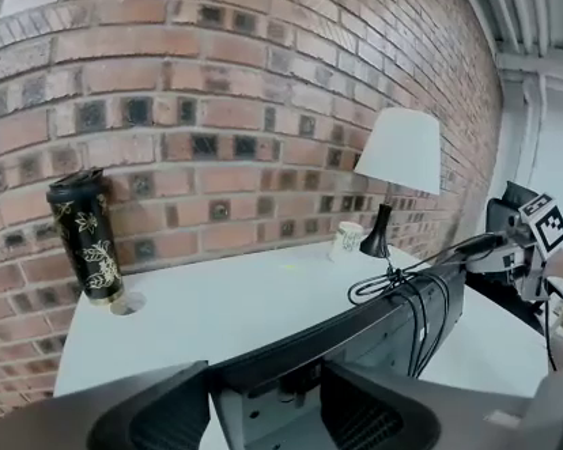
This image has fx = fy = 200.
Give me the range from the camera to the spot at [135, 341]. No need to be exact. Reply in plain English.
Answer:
That's 194 millimetres.
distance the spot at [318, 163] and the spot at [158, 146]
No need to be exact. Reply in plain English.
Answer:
Somewhere around 348 millimetres.
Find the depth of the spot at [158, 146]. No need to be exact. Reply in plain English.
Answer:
Roughly 308 millimetres.
